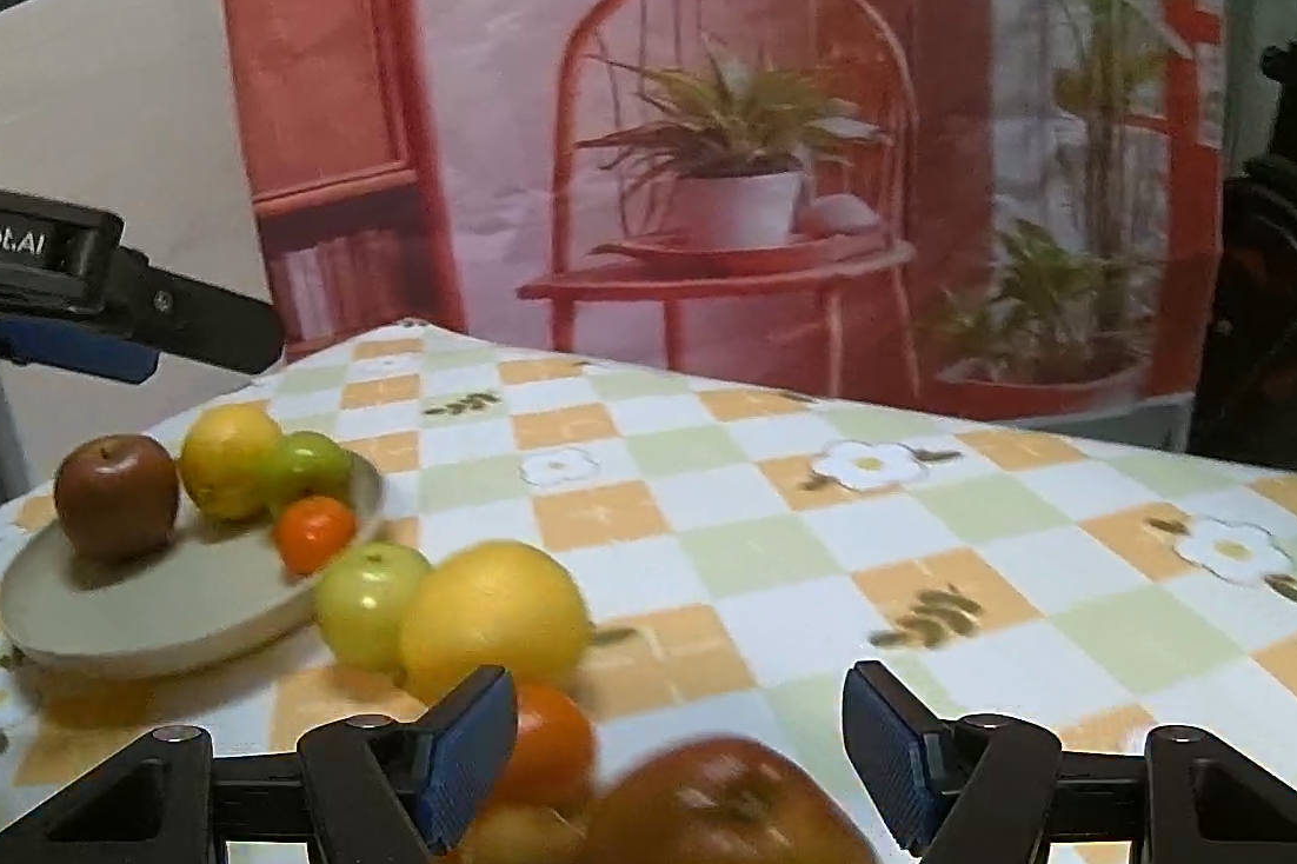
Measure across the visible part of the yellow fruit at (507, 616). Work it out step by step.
True span ≈ 5.7 cm
Endpoints: (401, 630), (586, 606)
Span in pixels = √((586 − 401)² + (630 − 606)²) = 187 px
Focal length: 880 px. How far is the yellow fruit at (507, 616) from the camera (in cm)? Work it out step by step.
Depth = focal length × true span ÷ span in pixels = 880 × 5.7 ÷ 187 = 26.8 cm
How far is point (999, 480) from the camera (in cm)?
39.9
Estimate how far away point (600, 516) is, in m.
0.398
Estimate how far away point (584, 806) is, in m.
0.240
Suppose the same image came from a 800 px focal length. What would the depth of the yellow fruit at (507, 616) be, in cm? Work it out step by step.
Depth = focal length × true span ÷ span in pixels = 800 × 5.7 ÷ 187 = 24.4 cm
